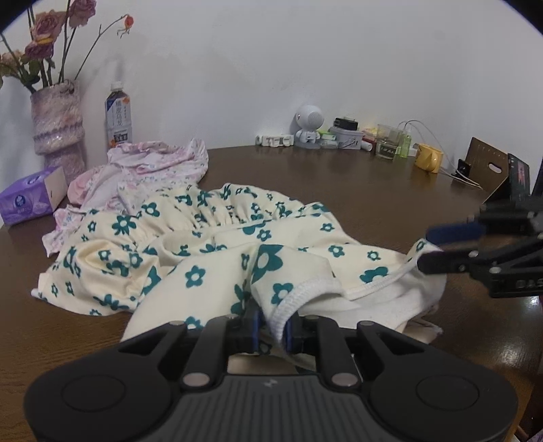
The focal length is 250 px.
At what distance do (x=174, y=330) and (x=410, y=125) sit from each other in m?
1.158

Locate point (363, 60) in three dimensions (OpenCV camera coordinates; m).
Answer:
(0.321, -0.645, 0.660)

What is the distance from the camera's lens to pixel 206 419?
4.5 centimetres

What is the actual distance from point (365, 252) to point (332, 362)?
16.8cm

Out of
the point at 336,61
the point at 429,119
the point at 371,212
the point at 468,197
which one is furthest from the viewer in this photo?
the point at 429,119

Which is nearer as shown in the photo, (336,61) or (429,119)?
(336,61)

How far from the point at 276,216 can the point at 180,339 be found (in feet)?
0.837

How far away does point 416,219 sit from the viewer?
38.7cm

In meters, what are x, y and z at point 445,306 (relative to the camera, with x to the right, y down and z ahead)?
(0.189, 0.065, 0.222)

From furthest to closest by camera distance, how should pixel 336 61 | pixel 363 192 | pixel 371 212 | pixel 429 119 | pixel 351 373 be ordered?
pixel 429 119 > pixel 336 61 > pixel 363 192 > pixel 371 212 > pixel 351 373

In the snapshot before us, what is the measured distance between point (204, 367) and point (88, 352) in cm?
16.8

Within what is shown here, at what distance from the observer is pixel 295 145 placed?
0.710m

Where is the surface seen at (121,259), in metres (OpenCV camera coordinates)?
(-0.123, 0.011, 0.181)

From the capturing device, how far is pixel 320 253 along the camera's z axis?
0.734ft

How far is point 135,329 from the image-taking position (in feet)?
0.405

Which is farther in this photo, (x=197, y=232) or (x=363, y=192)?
(x=363, y=192)

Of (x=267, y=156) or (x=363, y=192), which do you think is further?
(x=267, y=156)

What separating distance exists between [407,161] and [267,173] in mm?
564

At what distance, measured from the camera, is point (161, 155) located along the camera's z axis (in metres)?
0.448

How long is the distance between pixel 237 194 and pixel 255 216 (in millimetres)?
54

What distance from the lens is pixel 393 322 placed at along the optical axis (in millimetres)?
163

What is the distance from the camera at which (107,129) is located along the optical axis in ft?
1.565

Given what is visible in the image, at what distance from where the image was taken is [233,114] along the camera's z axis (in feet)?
2.026
